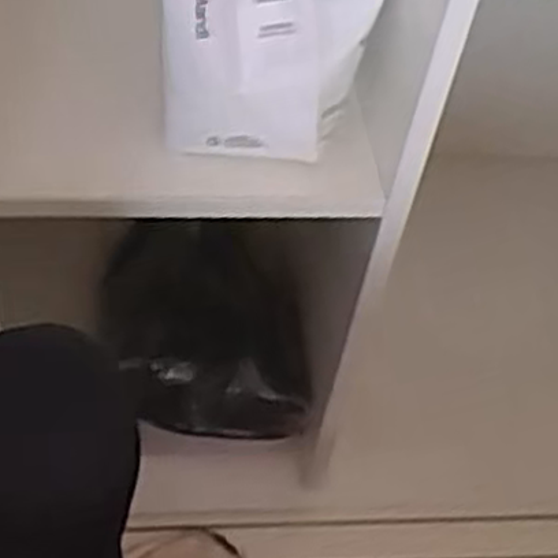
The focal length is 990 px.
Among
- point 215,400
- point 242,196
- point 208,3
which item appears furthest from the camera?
point 215,400

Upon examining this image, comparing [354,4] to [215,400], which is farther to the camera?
[215,400]

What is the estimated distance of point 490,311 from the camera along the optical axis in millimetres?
1135

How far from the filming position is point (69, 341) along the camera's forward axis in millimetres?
512

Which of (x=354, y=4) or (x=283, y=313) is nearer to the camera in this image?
(x=354, y=4)

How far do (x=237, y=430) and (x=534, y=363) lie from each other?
355 millimetres

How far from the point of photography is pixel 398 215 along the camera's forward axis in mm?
710

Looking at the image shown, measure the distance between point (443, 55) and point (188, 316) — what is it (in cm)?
48.2

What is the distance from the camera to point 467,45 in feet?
1.927

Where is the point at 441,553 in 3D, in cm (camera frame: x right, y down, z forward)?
(15.3, 25.9, 100.0)

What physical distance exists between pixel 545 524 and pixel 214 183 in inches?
21.66

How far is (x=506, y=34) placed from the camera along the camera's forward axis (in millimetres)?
590

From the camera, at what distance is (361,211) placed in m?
0.697

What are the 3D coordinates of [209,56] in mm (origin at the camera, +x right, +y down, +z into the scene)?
(-45, -144, 632)

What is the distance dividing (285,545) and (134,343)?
0.786 ft

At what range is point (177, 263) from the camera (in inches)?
39.77

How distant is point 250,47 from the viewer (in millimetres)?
632

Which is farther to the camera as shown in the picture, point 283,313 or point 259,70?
point 283,313

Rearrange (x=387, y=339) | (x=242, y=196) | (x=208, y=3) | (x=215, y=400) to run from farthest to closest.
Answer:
(x=387, y=339), (x=215, y=400), (x=242, y=196), (x=208, y=3)

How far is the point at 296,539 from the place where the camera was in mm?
991

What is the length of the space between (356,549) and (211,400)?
20.2cm

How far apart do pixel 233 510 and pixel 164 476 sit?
0.074 meters

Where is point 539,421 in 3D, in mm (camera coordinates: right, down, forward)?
(275, 149, 1100)
